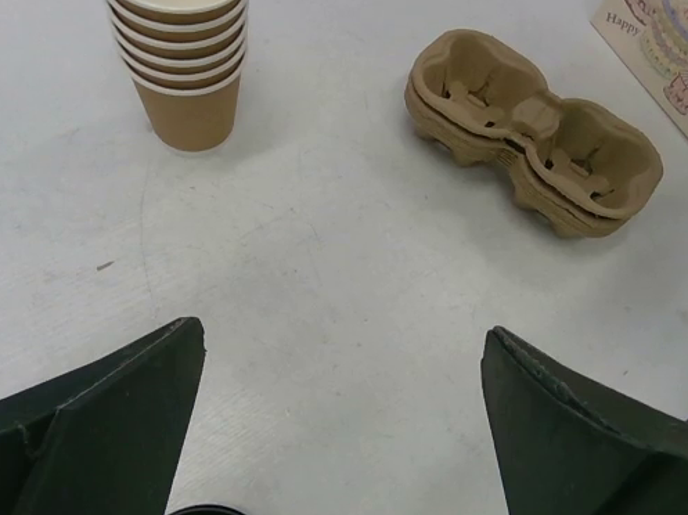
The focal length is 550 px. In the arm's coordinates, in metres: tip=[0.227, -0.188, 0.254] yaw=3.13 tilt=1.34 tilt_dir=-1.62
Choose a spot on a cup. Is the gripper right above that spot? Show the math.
Cup: pixel (193, 121)
Spot straight below the gripper: (286, 453)
Offset right in the image ≈ -0.089 m
Offset up in the image ≈ 0.221 m
Image right, in the arm's axes = (cos(yaw), sin(yaw)) = (cos(3.13), sin(3.13)) = (-1.000, 0.012)
Image up, in the arm's axes = (-sin(yaw), cos(yaw)) = (-0.012, -1.000)
Move = offset right · image right + offset up · image up = -0.089 · (-1.000, 0.012) + 0.221 · (-0.012, -1.000) = (0.086, -0.222) m
Goal = tip + move = (0.227, -0.188) + (0.086, -0.222) = (0.313, -0.410) m
Length of the move = √(0.086² + (-0.222)²) = 0.238 m
Lined up (within 0.02 m)? 0.238 ≥ 0.02, so no
